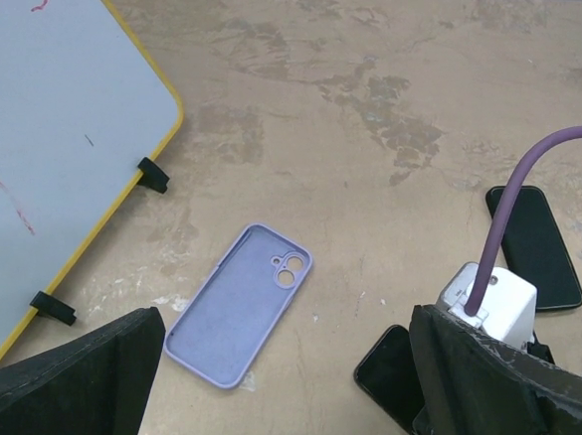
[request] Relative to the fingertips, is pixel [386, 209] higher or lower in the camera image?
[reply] Pixel [386, 209] is higher in the camera image.
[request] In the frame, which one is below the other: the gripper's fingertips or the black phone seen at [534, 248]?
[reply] In the frame, the gripper's fingertips are below the black phone seen at [534, 248].
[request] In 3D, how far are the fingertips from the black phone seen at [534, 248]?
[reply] About 41.3 centimetres from the black phone seen at [534, 248].
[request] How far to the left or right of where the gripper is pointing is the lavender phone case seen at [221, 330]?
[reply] 7.1 centimetres to the left or so.
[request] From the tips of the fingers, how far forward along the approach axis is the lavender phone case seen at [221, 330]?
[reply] That'd be 11.6 centimetres.
